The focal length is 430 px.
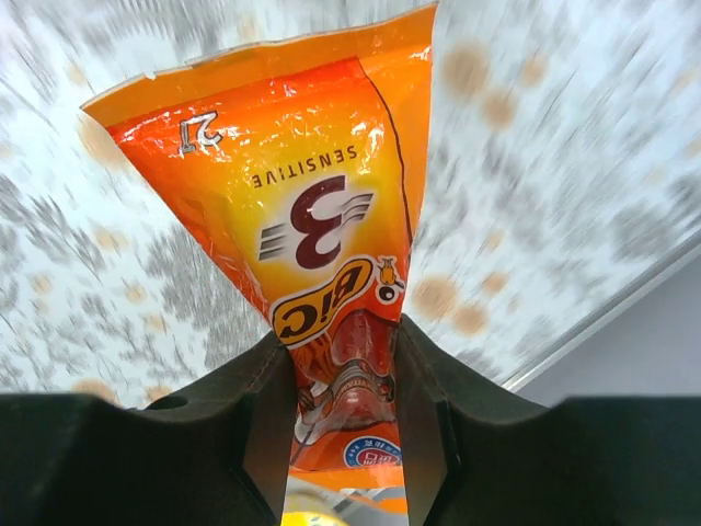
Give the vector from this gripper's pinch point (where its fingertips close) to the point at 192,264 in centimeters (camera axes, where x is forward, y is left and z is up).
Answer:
(19.5, 12.6, 2.2)

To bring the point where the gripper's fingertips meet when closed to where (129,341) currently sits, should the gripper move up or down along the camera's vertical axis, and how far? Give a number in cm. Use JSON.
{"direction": "down", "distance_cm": 4.2}

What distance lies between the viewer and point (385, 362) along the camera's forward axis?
0.412 feet

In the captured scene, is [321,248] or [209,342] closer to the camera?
[321,248]

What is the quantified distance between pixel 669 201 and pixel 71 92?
495mm

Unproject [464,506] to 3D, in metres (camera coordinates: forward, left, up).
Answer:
(0.062, -0.016, -0.035)

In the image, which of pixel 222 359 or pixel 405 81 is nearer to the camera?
pixel 405 81

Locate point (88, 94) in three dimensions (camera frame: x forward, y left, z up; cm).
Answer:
(30.3, 18.7, 12.3)

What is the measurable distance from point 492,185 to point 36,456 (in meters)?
0.365

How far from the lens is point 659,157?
1.212 feet

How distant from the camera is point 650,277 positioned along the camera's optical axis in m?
0.405

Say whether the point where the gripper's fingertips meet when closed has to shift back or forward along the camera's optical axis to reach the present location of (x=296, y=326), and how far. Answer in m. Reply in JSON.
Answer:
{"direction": "back", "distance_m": 0.039}

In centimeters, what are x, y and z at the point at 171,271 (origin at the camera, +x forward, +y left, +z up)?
(34.3, 14.4, -0.3)

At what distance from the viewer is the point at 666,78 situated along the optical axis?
352mm

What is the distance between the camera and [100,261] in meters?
0.334

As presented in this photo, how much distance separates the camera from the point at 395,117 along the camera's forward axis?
92 millimetres

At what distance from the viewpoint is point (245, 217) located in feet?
0.303

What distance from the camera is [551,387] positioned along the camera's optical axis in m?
0.429

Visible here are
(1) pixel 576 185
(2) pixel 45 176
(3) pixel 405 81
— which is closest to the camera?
(3) pixel 405 81

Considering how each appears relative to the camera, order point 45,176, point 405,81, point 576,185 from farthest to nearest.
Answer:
1. point 576,185
2. point 45,176
3. point 405,81

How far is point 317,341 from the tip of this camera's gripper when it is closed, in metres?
0.035

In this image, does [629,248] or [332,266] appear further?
[629,248]

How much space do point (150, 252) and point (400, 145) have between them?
0.296 meters

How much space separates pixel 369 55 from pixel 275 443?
8.5 centimetres

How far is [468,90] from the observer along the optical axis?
1.099 ft

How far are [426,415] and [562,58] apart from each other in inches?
14.08

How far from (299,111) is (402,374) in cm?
6.9
